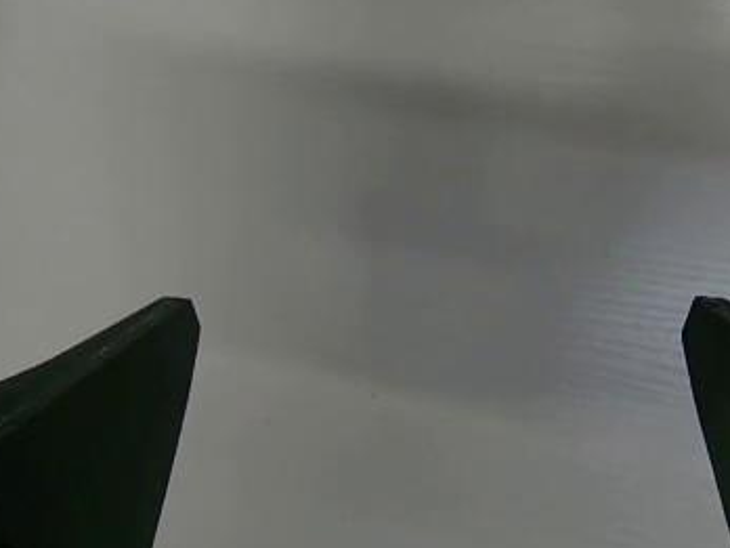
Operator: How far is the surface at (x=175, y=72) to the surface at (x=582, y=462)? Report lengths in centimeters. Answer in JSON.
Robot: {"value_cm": 15.9}
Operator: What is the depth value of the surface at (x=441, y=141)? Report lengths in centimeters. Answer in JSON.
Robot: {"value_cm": 21.4}
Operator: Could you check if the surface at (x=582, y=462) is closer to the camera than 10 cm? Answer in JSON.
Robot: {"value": false}
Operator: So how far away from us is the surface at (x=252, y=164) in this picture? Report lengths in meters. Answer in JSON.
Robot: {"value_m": 0.236}
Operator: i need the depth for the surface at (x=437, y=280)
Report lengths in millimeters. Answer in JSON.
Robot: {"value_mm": 229}
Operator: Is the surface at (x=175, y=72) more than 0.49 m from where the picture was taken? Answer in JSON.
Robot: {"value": false}
